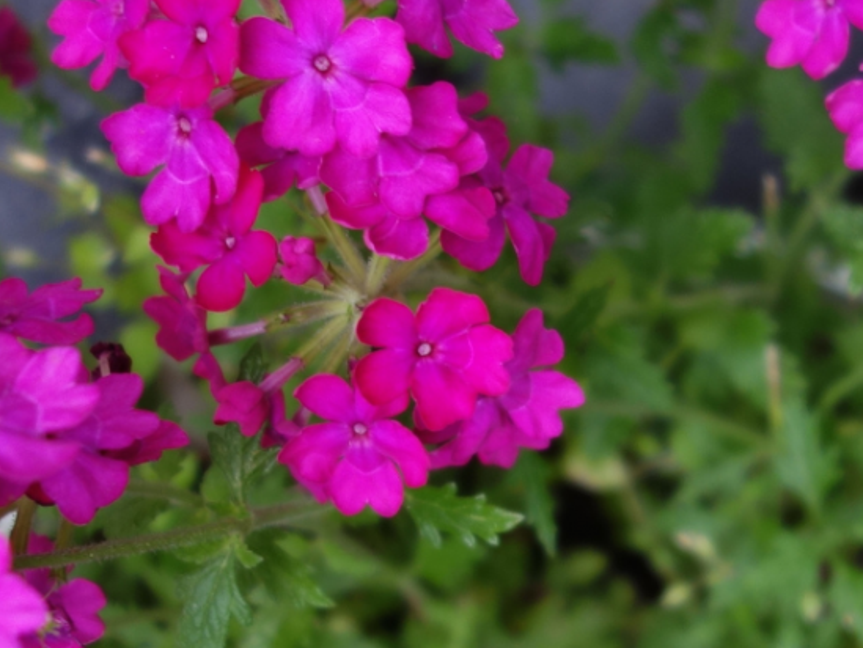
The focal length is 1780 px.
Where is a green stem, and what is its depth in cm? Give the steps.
Location: (168, 537)
Opposite edges: (14, 567), (318, 508)
Size in the image = sqrt((318 - 14)**2 + (567 - 508)**2) = 310 px
Real size ~ 2.9 cm
Depth = focal length * real size / size in the image = 1780 * 2.9 / 310 = 16.7 cm
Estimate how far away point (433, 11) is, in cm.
16.8
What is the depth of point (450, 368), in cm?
16.5
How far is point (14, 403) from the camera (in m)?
0.153
